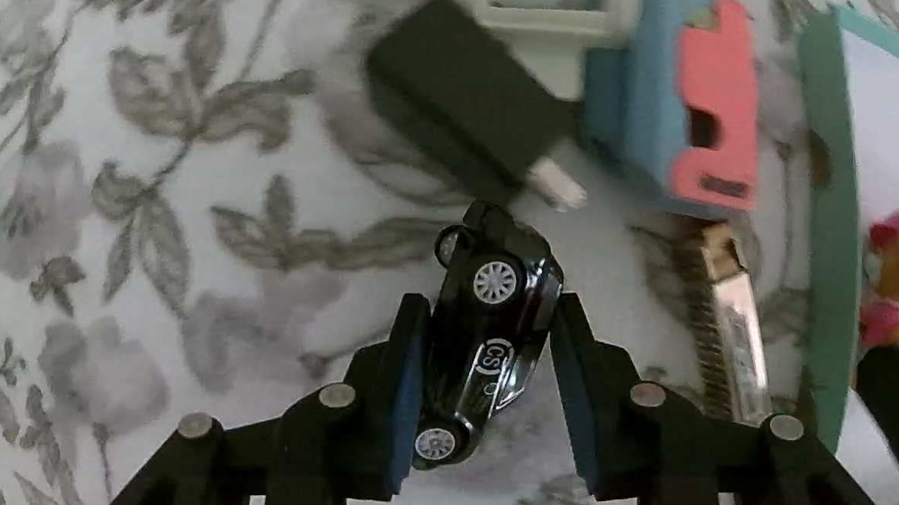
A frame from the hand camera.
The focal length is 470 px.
Input: Is the black toy car nearer to the camera than the floral bedspread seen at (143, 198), or the other way round?
Output: The black toy car
Input: How wide do my fingers need to spread to hold the black toy car in mm?
Output: 27 mm
